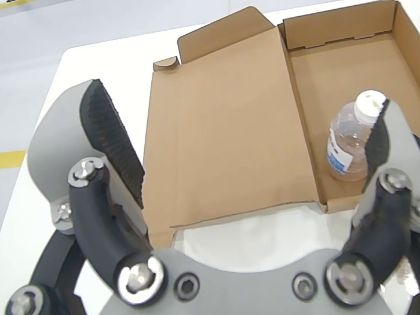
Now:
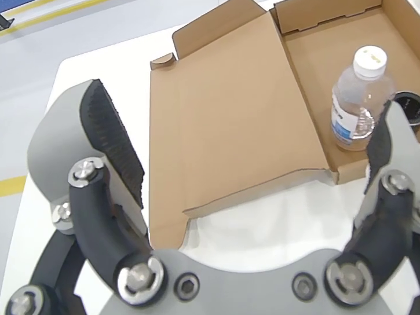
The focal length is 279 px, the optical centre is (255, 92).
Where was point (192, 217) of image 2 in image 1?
[179, 230]
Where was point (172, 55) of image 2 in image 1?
[175, 59]
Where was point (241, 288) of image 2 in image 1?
on the gripper
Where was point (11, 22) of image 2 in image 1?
out of view
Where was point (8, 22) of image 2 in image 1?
out of view
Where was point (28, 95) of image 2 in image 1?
[31, 70]
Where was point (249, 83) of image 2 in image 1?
[250, 99]
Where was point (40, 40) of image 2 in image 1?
[48, 15]
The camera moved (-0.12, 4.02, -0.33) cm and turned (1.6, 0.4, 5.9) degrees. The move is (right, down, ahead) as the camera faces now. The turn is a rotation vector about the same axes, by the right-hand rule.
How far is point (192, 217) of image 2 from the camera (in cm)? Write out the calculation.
Match in image 1: (179, 230)
Lens distortion: small
With the camera's turn undone = (179, 230) rotated by (-1.6, -0.4, -5.9) degrees = (191, 247)
Parallax in y = 247 - 217 = 30 px
Pixels from centre = 247 - 92 = 155 px
Depth = (focal length * move down - pixels from centre * move ahead) / parallax = (279 * 4.02 - 155 * (-0.33)) / 30 = (1121.58 - (-51.15)) / 30 = 1172.73 / 30 = 39.1 cm
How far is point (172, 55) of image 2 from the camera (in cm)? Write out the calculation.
Match in image 1: (175, 59)
Lens distortion: small
With the camera's turn undone = (175, 59) rotated by (-1.6, -0.4, -5.9) degrees = (171, 75)
Parallax in y = 75 - 55 = 20 px
Pixels from centre = 75 - 92 = -17 px
Depth = (focal length * move down - pixels from centre * move ahead) / parallax = (279 * 4.02 - (-17) * (-0.33)) / 20 = (1121.58 - 5.61) / 20 = 1115.97 / 20 = 55.8 cm
